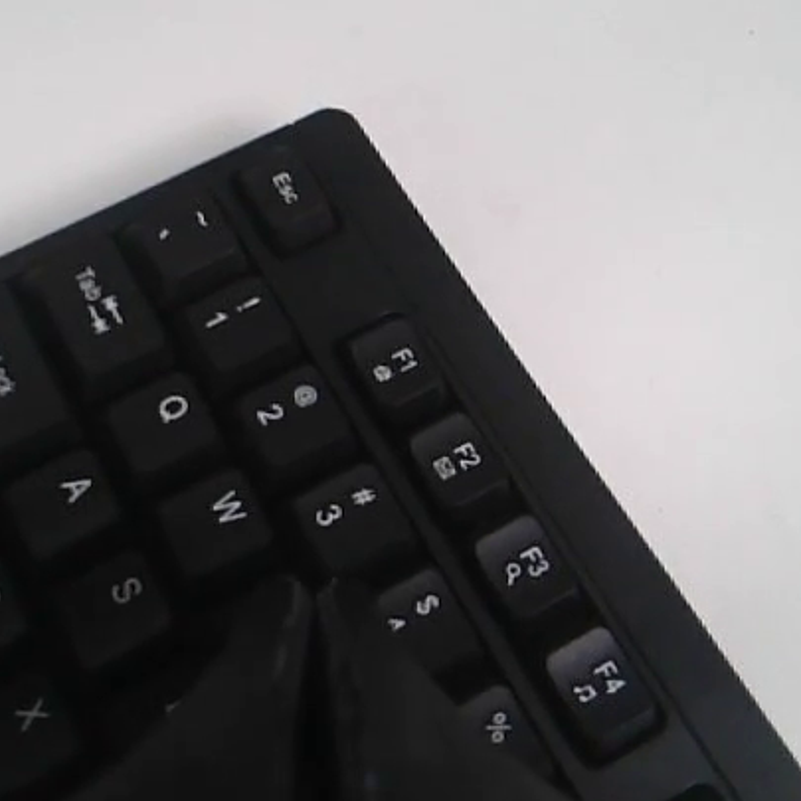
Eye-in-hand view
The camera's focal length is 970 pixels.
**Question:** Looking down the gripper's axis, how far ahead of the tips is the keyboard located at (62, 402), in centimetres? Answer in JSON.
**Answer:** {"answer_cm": 4.8}

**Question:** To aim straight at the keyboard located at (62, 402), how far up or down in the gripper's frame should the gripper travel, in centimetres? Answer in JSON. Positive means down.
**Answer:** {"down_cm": -2.4}

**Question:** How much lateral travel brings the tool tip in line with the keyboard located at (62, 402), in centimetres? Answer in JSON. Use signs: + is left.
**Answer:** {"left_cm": 3.9}

